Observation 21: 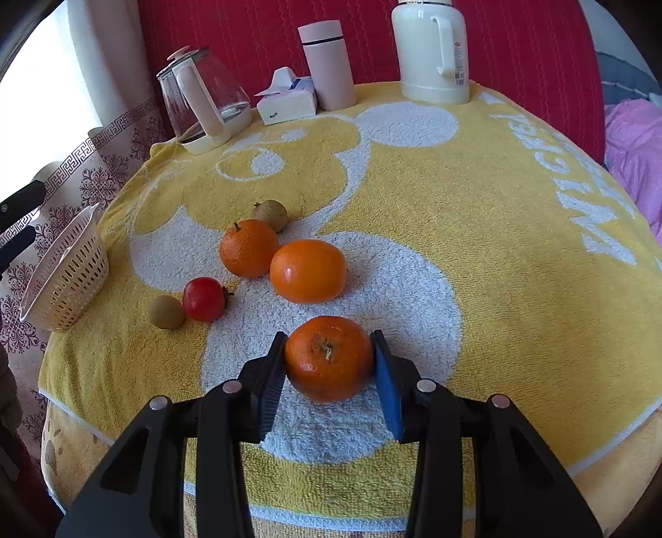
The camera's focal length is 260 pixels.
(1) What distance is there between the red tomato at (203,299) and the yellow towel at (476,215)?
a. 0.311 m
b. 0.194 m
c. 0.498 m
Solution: b
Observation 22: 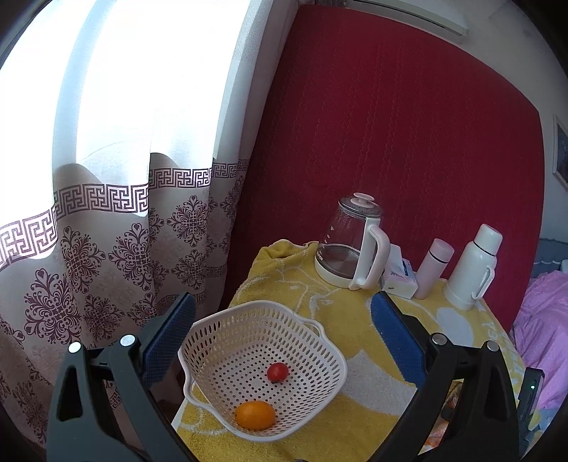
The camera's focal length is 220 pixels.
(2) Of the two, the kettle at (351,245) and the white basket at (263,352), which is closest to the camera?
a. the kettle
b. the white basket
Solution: b
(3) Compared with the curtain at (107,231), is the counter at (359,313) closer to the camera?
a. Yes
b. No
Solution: b
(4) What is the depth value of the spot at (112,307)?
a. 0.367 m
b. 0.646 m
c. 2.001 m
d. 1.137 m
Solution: a
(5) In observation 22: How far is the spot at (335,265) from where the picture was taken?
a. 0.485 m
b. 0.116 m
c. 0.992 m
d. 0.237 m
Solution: a
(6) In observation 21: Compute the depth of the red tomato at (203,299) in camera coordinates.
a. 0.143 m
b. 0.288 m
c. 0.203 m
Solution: a
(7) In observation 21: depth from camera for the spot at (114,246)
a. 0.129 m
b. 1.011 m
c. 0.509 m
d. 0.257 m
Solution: d
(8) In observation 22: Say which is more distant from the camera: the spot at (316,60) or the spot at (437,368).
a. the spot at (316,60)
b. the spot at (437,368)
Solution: a
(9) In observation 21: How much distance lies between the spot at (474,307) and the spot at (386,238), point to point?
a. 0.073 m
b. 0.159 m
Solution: a
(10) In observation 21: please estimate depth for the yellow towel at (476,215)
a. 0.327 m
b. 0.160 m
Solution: b
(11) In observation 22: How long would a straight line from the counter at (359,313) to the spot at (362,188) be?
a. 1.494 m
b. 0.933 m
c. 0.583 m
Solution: c
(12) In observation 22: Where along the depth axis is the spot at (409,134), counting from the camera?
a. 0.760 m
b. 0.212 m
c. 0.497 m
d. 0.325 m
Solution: a
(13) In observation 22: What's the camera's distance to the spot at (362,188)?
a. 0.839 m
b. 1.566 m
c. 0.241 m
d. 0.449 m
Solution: a
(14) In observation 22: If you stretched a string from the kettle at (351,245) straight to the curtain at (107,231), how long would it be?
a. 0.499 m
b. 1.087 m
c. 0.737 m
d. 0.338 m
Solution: a
